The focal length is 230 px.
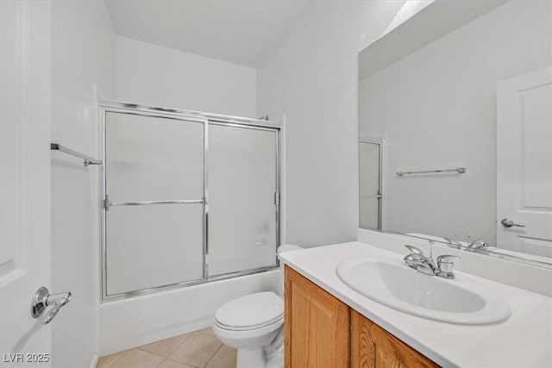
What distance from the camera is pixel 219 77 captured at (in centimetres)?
261

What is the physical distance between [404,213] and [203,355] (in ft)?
5.33

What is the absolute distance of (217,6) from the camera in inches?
71.6

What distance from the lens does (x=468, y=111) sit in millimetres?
880

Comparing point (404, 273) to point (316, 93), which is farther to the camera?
point (316, 93)

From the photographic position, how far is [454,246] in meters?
0.91

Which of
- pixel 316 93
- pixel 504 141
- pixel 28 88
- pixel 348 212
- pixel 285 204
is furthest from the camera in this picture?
pixel 285 204

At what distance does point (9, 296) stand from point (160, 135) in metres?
1.61

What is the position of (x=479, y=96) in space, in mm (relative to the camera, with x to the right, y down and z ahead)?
(758, -328, 852)

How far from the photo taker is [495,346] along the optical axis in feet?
1.55

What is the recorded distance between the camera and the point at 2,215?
1.40 ft

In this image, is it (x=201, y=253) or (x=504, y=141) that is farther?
(x=201, y=253)

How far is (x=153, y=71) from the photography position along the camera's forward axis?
2299 millimetres

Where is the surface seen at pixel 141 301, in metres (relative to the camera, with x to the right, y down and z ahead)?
(-1.01, 0.88, 1.71)

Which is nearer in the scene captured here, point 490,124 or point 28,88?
point 28,88

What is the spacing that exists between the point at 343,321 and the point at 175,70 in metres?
2.66

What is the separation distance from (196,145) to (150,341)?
62.0 inches

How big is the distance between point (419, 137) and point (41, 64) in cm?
132

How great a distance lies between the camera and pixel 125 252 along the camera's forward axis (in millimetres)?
1721

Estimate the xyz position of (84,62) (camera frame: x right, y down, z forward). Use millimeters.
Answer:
(-1080, -687, 1290)

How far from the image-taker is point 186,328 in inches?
72.4

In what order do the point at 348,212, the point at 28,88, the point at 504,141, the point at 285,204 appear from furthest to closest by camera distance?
the point at 285,204 → the point at 348,212 → the point at 504,141 → the point at 28,88

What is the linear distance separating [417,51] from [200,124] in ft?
5.28
